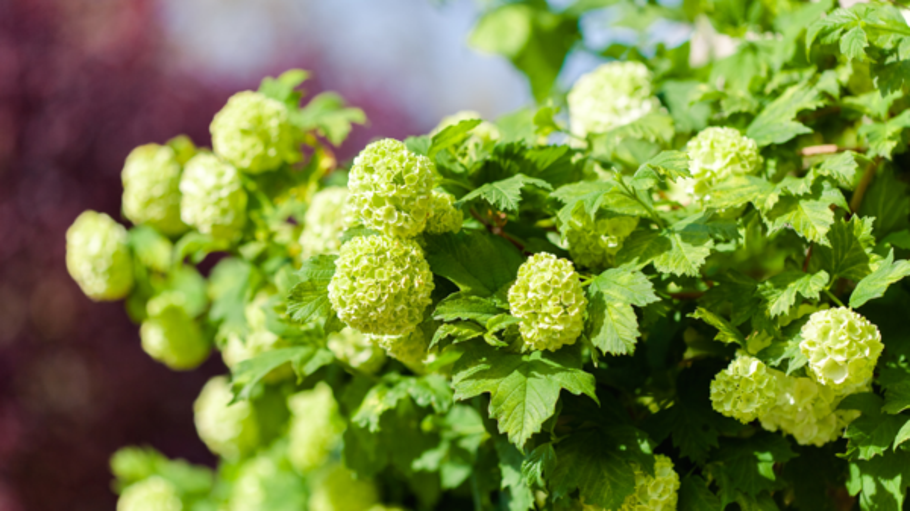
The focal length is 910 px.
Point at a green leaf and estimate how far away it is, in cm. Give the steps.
Location: (520, 385)
Edges: (452, 382), (593, 388)
Size in the image = √((593 − 452)² + (388 − 382)²) = 141 px
Real size ≈ 7.9 cm
Distance from the camera = focal length × real size ÷ size in the image = 910 × 7.9 ÷ 141 = 51.0 cm
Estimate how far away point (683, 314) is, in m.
0.640
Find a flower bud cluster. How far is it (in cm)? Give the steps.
Location: (548, 302)
Edges: (542, 253), (554, 351)
Size in the image = √((554 − 542)² + (351 − 253)²) = 99 px
Real size ≈ 5.5 cm
Distance from the camera = focal length × real size ÷ size in the image = 910 × 5.5 ÷ 99 = 50.6 cm
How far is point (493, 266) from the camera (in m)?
0.564
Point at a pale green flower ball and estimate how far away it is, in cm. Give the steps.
Location: (381, 285)
Edges: (335, 267), (428, 304)
Size in the image = √((428 − 335)² + (304 − 267)²) = 100 px
Real size ≈ 5.7 cm
Distance from the camera = focal length × real size ÷ size in the image = 910 × 5.7 ÷ 100 = 51.9 cm
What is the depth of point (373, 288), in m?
0.510
